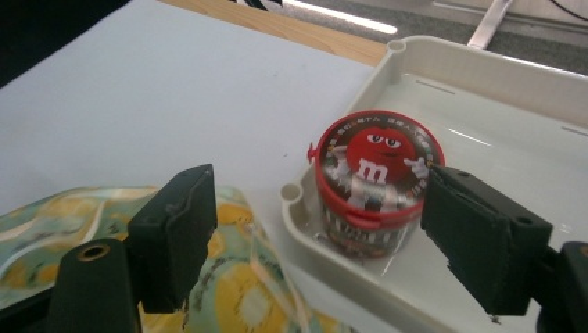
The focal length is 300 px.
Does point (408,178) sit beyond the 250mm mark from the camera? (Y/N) N
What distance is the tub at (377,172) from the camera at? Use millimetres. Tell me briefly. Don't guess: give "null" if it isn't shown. The estimated depth of the tub at (377,172) from the camera is 157mm.
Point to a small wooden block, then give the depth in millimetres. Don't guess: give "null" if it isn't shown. null
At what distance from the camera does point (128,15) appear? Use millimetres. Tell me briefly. Point (128,15) appears at a camera distance of 405mm.
